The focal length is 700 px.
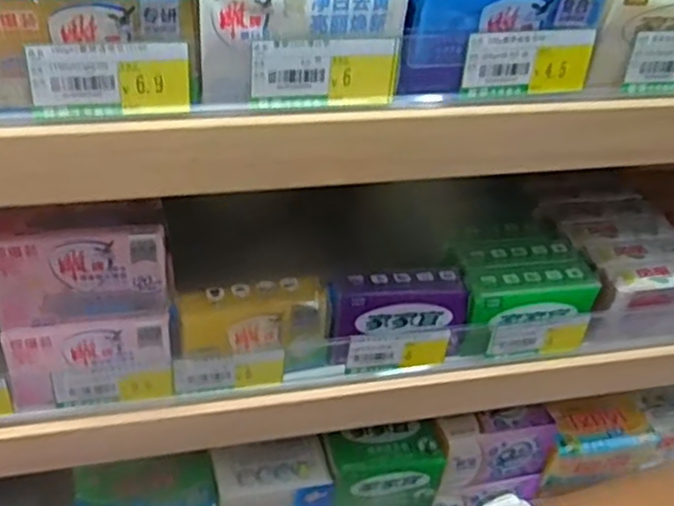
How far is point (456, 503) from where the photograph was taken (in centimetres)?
71.1

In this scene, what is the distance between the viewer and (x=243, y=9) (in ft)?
1.142

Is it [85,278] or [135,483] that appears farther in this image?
[135,483]

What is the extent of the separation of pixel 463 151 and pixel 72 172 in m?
0.226

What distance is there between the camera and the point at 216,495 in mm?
624

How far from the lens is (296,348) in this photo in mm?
520

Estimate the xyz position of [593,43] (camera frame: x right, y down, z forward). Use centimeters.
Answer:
(14.7, -12.1, 41.8)

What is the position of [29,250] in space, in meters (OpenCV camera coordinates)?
(-0.188, -0.002, 0.413)

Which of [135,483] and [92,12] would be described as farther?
[135,483]

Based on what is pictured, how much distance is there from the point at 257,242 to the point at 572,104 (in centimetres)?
95.1

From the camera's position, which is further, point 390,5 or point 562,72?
point 562,72

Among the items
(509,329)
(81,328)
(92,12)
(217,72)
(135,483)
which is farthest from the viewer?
(135,483)

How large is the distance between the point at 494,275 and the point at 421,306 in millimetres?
65

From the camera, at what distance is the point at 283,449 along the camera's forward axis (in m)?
0.635

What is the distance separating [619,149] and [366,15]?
206mm

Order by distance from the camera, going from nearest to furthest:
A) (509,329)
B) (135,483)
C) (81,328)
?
(81,328) < (509,329) < (135,483)

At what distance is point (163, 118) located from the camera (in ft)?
1.192

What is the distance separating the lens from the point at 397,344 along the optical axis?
0.531 meters

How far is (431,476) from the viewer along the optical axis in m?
0.660

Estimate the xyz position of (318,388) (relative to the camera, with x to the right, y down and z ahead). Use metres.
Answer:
(-0.016, 0.102, 0.530)

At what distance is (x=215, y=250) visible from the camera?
4.353 feet

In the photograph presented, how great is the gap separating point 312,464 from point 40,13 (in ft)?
1.487

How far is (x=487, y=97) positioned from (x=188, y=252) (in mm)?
975
